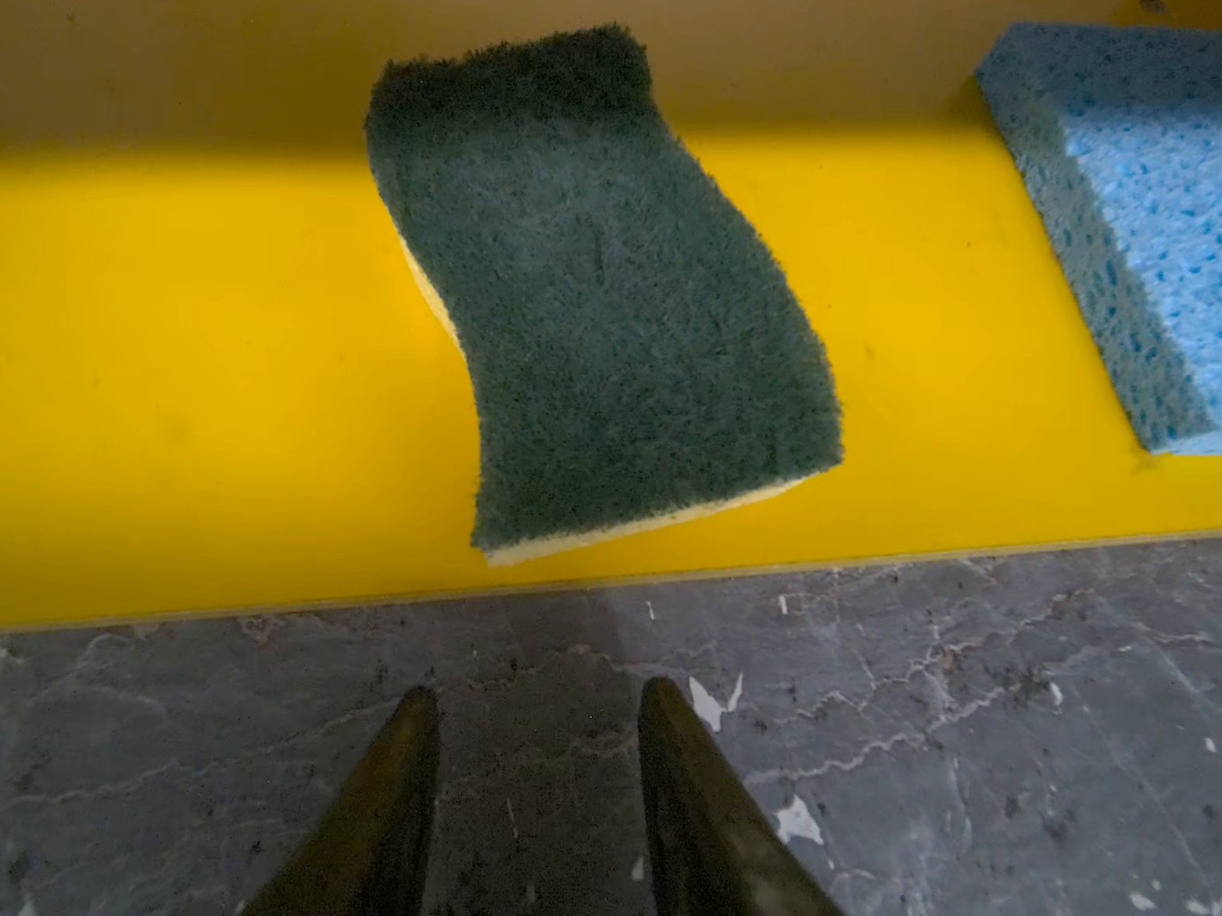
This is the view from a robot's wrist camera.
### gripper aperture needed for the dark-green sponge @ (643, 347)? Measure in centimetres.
6.3 cm.

